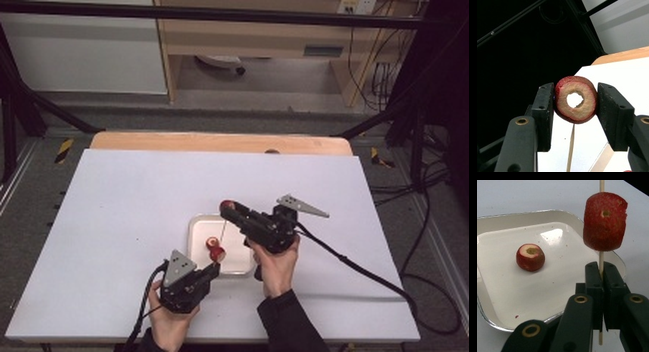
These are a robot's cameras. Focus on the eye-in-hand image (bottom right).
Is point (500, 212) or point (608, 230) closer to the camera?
point (608, 230)

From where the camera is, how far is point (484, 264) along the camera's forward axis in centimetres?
17.0

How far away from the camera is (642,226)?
293 millimetres

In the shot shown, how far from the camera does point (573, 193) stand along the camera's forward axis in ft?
1.126

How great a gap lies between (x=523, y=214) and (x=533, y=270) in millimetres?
92

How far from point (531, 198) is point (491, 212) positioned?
8.2cm

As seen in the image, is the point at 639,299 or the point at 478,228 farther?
the point at 478,228

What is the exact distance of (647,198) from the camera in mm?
413

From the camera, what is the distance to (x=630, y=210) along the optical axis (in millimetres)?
338

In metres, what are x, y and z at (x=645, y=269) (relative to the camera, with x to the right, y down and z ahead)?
(0.115, 0.006, 0.205)

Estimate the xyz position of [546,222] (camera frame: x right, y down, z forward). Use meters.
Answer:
(-0.024, -0.065, 0.238)

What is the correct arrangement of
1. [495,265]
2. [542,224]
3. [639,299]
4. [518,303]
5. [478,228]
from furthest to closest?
[542,224], [478,228], [495,265], [518,303], [639,299]

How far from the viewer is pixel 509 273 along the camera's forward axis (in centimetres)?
16.6

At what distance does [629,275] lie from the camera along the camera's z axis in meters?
0.193

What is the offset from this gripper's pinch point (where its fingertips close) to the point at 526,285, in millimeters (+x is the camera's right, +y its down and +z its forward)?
(-59, 12, 48)

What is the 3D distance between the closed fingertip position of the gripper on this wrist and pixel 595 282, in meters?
0.035

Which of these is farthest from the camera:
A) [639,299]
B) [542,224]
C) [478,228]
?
[542,224]

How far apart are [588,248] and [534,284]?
0.093 m

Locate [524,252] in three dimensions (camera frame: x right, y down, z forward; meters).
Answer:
(-0.038, -0.013, 0.163)

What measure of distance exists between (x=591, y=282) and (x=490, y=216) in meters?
0.172

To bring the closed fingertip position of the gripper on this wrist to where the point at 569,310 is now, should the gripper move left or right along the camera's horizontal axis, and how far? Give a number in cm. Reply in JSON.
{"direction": "left", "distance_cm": 2.2}

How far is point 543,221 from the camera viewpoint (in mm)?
235

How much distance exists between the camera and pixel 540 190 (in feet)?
1.053

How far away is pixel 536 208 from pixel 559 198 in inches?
2.64

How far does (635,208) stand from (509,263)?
0.321m

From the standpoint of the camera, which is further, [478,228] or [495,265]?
[478,228]

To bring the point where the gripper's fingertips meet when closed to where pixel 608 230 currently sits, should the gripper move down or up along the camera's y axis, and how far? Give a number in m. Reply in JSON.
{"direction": "up", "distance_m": 0.024}
